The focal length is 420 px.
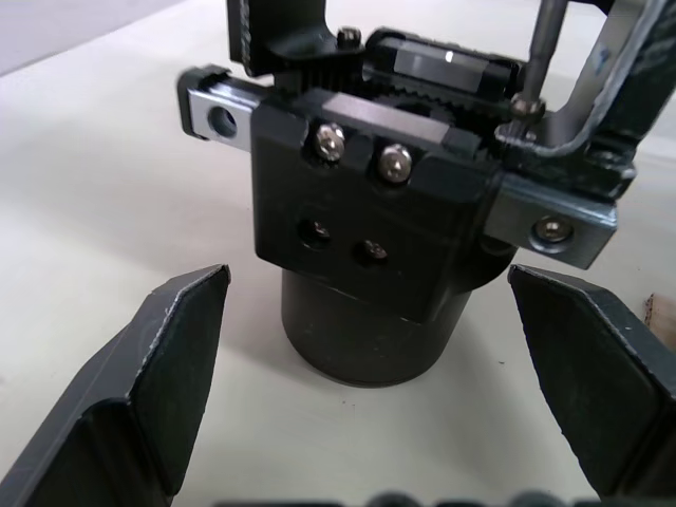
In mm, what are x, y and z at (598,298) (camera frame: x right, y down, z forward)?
(46, 8, 71)

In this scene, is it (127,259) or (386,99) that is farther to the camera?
(127,259)

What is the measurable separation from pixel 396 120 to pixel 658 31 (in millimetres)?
34

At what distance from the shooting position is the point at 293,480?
85 millimetres

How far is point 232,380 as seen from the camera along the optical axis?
101 millimetres

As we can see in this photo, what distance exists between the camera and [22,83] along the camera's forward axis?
8.31 inches

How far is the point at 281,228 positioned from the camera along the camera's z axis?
0.235 feet

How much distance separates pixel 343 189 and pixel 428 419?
0.208 ft

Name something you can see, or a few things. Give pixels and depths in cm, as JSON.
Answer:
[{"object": "screw", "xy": [525, 107], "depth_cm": 6.2}]

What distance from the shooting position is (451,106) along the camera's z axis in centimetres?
8.4

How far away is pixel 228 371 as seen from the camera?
103mm

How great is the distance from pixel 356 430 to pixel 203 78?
81 mm

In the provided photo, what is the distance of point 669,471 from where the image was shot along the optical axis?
0.06 meters

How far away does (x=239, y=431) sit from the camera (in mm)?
92

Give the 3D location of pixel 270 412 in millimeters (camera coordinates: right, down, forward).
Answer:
(-15, 37, 96)

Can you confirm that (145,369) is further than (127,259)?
No

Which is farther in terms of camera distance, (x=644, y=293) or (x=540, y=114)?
(x=644, y=293)

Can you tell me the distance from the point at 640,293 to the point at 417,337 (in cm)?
8.9
